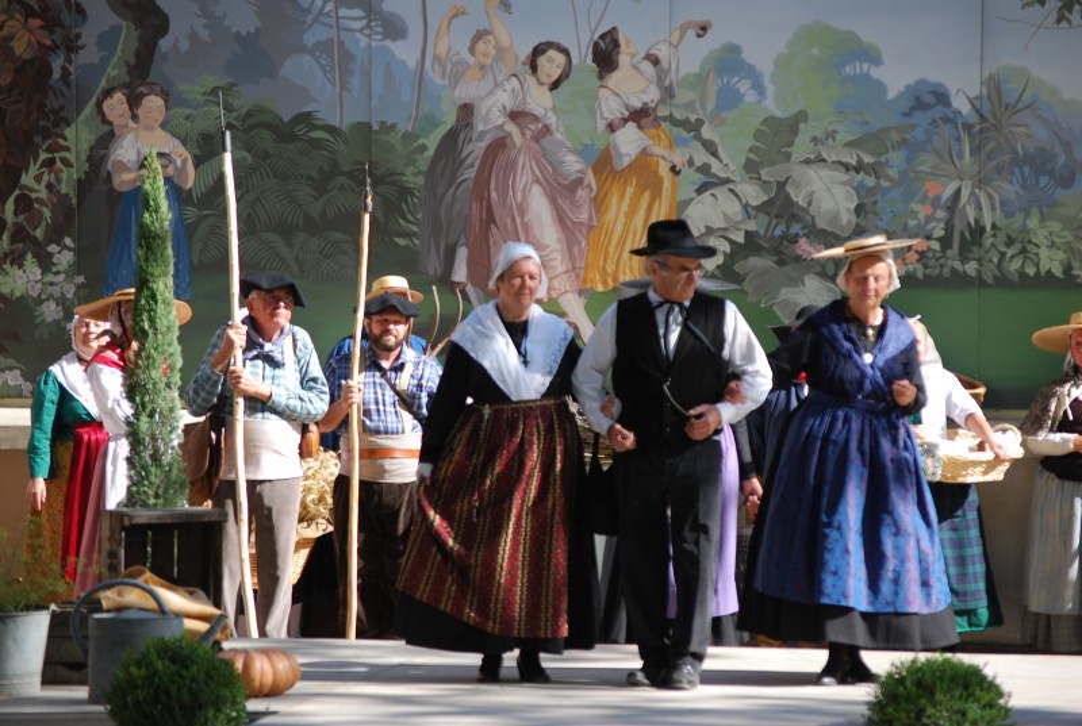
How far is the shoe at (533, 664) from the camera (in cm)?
1865.0
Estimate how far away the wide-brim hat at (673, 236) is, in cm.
1860.0
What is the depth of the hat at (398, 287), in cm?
2240.0
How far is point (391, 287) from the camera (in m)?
22.342
